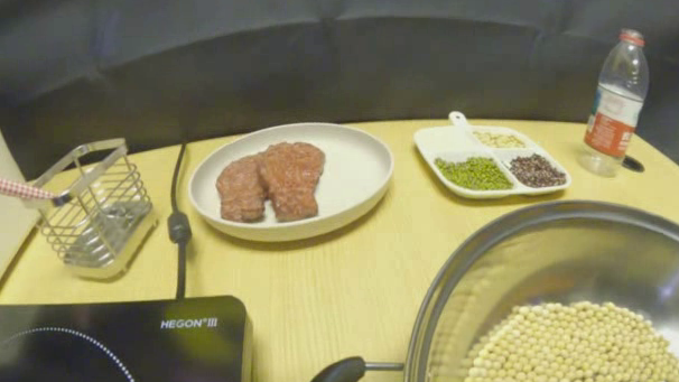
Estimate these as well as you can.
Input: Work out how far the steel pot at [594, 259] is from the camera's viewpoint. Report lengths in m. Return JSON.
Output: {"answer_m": 0.201}
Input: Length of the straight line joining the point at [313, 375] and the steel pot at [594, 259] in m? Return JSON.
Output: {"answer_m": 0.215}
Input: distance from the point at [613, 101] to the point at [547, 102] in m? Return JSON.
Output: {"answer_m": 0.205}
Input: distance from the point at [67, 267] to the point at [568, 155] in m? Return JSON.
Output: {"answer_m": 0.636}
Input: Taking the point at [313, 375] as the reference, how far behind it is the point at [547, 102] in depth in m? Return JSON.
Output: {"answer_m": 0.325}
